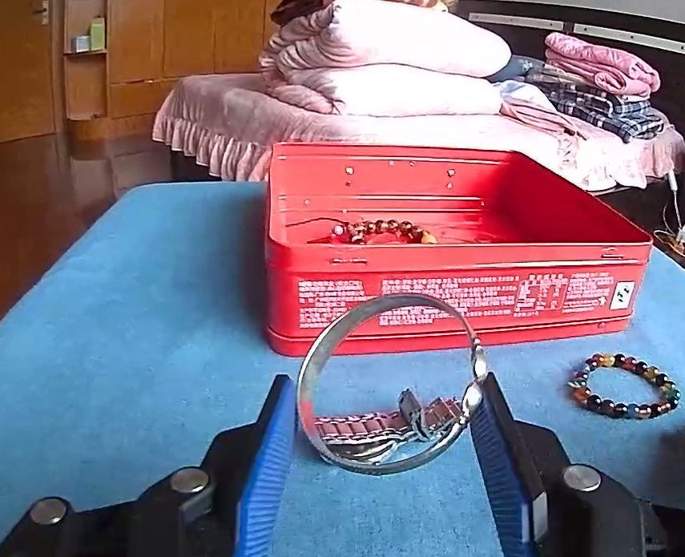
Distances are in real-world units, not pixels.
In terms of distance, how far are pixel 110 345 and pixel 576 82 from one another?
1916 mm

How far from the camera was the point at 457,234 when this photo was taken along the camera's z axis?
1.423 feet

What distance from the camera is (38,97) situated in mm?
2986

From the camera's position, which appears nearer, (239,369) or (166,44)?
(239,369)

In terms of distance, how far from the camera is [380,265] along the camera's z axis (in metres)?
0.249

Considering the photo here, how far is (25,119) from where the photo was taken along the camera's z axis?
299.3 centimetres

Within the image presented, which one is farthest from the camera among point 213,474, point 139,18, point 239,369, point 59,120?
point 59,120

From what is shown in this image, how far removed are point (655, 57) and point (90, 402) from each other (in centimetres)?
277.1

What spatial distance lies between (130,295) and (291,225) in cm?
14.6

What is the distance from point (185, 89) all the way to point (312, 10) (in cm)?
107.3

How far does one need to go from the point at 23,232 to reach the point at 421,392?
1989 mm

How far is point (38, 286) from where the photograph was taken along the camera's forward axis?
0.318 meters

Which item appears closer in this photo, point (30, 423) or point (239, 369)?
point (30, 423)

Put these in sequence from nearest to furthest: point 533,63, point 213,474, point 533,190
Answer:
point 213,474
point 533,190
point 533,63

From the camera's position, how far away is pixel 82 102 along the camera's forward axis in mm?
2995

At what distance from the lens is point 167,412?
0.225m

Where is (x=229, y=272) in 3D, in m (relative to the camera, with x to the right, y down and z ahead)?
(-0.082, -0.004, 0.353)

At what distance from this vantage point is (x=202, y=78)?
2055mm

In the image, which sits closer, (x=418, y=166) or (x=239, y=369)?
(x=239, y=369)

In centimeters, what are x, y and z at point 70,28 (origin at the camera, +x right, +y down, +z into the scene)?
(-193.2, -169.4, 272.7)

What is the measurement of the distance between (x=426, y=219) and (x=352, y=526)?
328 millimetres

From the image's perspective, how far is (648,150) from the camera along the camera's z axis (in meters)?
1.681

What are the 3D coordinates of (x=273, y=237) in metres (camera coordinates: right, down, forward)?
(-0.035, -0.020, 0.246)
